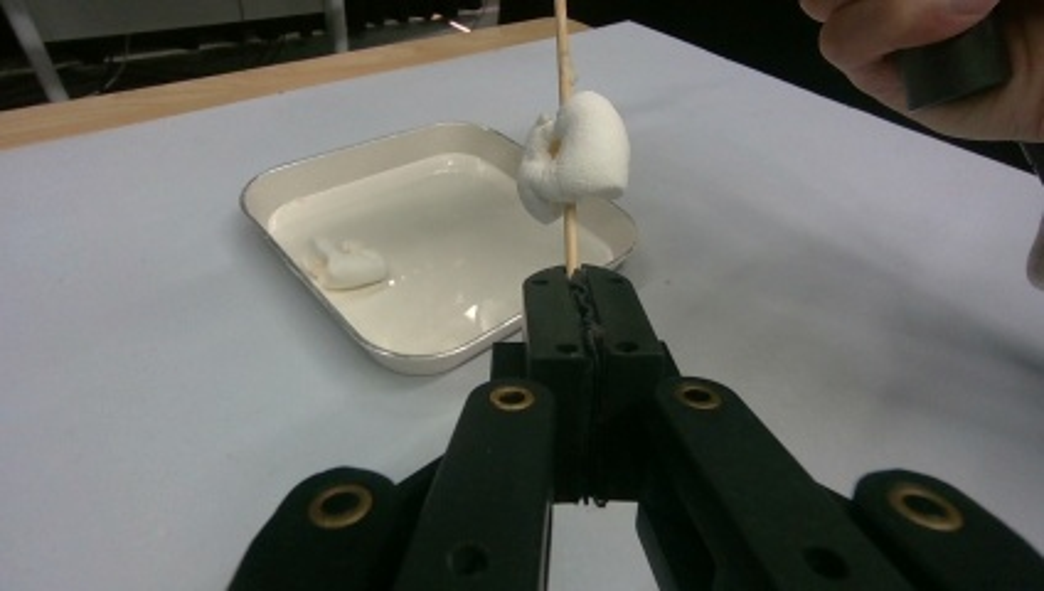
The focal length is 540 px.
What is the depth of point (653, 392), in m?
0.075
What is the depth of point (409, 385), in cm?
20.0
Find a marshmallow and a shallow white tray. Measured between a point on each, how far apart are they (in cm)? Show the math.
Marshmallow: at (345, 267), depth ≈ 22.1 cm
Shallow white tray: at (407, 193), depth ≈ 28.9 cm
Gap in the image plane ≈ 4.5 cm
Depth gap = 28.9 - 22.1 = 6.8 cm
Total distance = √(gap in the image plane² + depth gap²) = √(4.5² + 6.8²) = 8.2 cm
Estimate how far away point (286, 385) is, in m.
0.194
